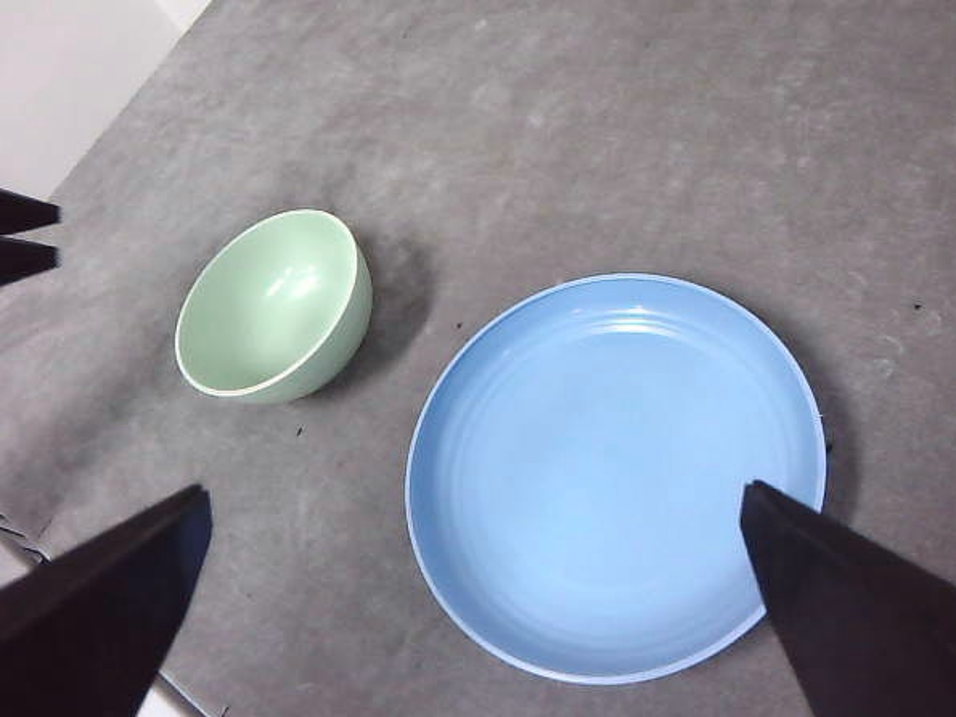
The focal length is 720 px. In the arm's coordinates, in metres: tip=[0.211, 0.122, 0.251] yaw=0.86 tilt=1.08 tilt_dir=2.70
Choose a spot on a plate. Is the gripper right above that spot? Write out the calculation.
Plate: at (616, 470)
Spot straight below the gripper: below the picture
Offset right in the picture ≈ -0.029 m
Offset up in the picture ≈ 0.109 m
Picture right, in the arm's axes = (cos(yaw), sin(yaw)) = (cos(0.86), sin(0.86)) = (0.652, 0.758)
Picture up, in the arm's axes = (-sin(yaw), cos(yaw)) = (-0.758, 0.652)
Move = offset right · picture right + offset up · picture up = -0.029 · (0.652, 0.758) + 0.109 · (-0.758, 0.652) = (-0.102, 0.049) m
Goal = tip + move = (0.211, 0.122) + (-0.102, 0.049) = (0.109, 0.171) m
Length of the move = √((-0.102)² + 0.049²) = 0.113 m
Lined up (within 0.02 m)? 0.113 ≥ 0.02, so no
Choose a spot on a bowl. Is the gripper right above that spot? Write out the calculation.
Bowl: at (272, 307)
Spot straight below the gripper: below the picture
Offset right in the picture ≈ -0.250 m
Offset up in the picture ≈ 0.266 m
Picture right, in the arm's axes = (cos(yaw), sin(yaw)) = (cos(0.86), sin(0.86)) = (0.652, 0.758)
Picture up, in the arm's axes = (-sin(yaw), cos(yaw)) = (-0.758, 0.652)
Move = offset right · picture right + offset up · picture up = -0.250 · (0.652, 0.758) + 0.266 · (-0.758, 0.652) = (-0.365, -0.016) m
Goal = tip + move = (0.211, 0.122) + (-0.365, -0.016) = (-0.154, 0.106) m
Length of the move = √((-0.365)² + (-0.016)²) = 0.365 m
Lined up (within 0.02 m)? 0.365 ≥ 0.02, so no
